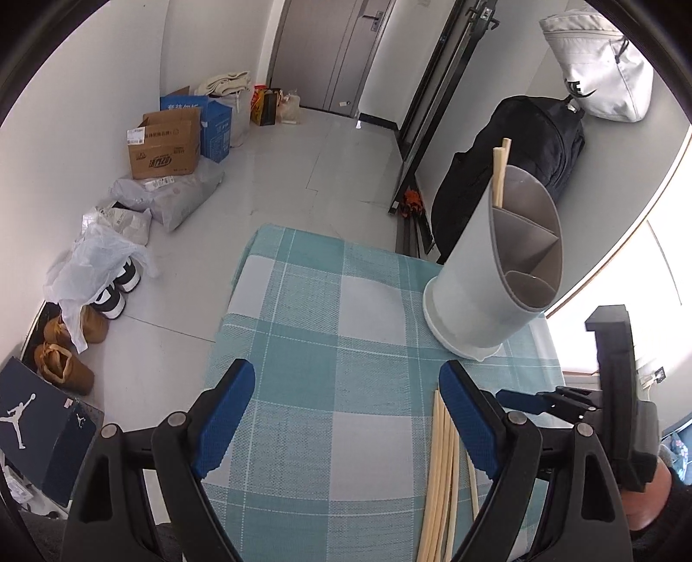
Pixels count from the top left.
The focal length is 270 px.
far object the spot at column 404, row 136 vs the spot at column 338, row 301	spot at column 404, row 136
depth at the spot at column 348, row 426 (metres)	0.190
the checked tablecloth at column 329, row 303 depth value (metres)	0.255
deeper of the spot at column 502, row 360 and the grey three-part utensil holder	spot at column 502, row 360
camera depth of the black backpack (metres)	0.330
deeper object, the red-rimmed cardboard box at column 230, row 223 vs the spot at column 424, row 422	Not visible
